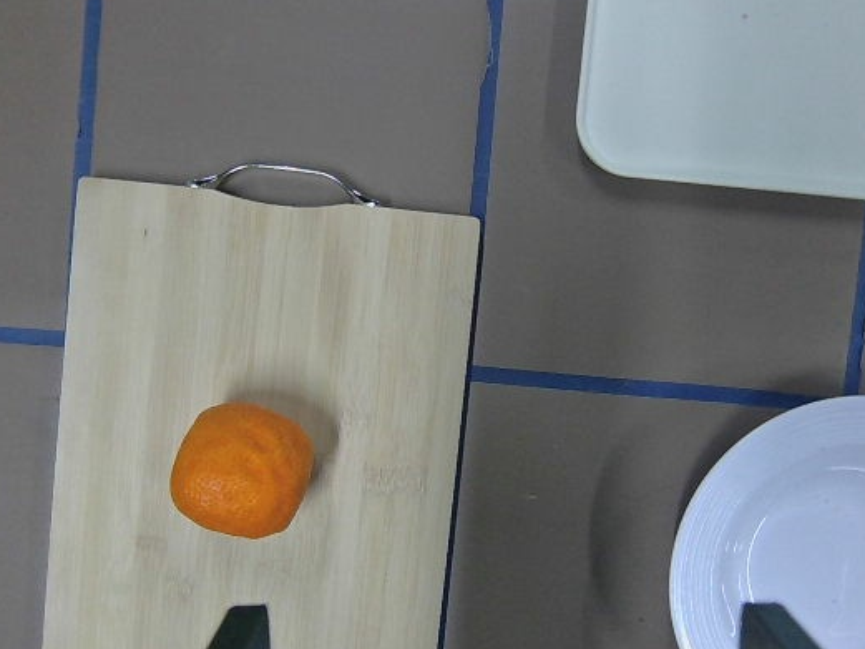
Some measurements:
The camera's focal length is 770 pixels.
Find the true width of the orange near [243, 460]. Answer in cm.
7.0
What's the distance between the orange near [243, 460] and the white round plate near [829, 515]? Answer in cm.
35.8
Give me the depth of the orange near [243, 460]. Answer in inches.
16.0
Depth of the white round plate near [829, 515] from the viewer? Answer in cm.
48.1
